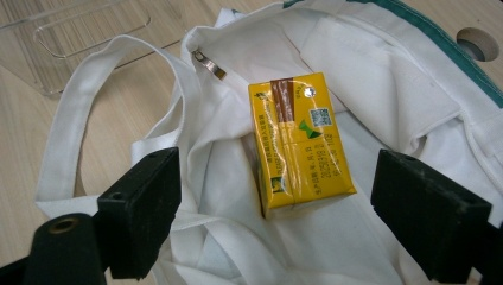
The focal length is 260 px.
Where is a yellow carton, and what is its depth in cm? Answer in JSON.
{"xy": [304, 175], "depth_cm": 11.6}
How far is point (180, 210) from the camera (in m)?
0.18
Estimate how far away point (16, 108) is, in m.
0.23
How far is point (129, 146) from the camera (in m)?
0.23
